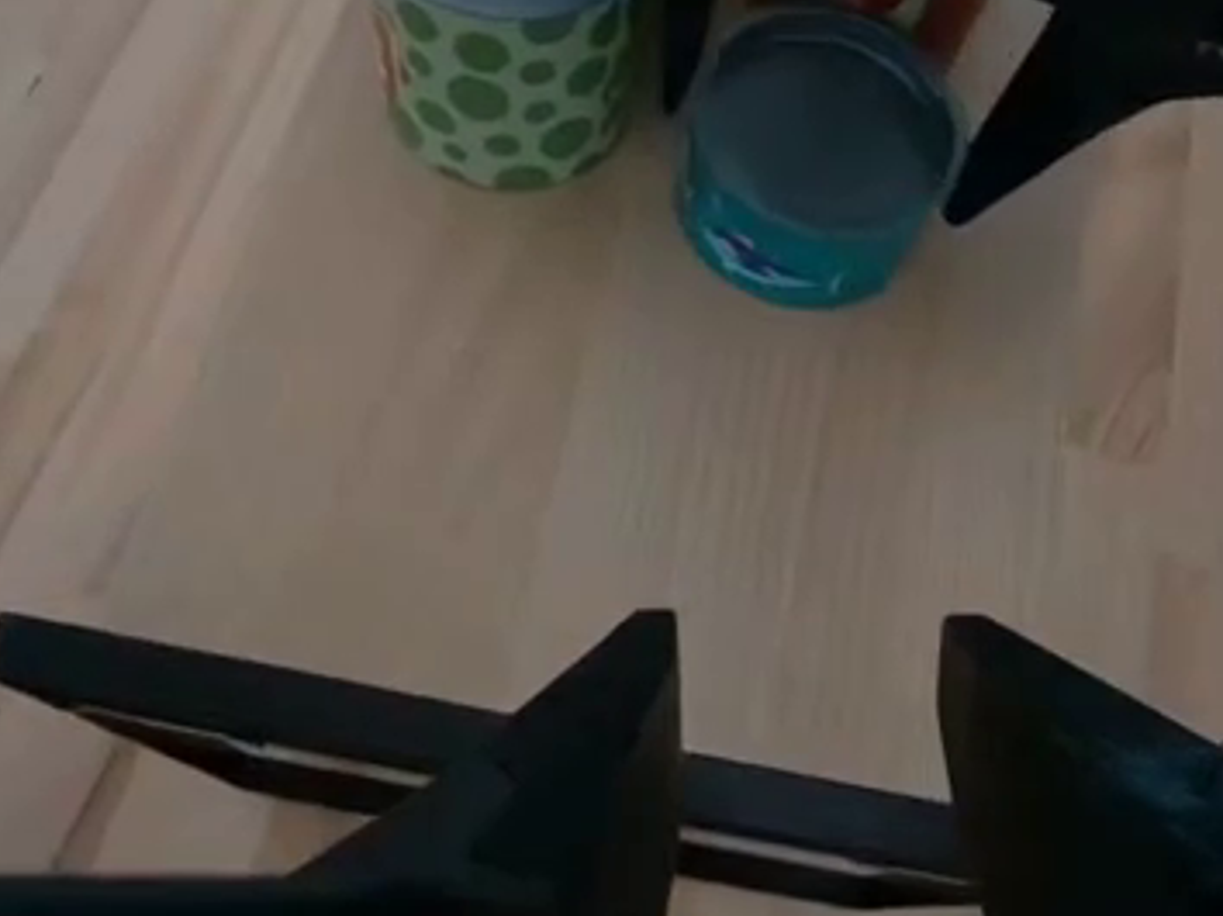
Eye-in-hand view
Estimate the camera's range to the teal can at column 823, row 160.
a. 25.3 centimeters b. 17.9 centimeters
a

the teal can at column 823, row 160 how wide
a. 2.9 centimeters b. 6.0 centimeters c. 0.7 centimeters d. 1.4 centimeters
b

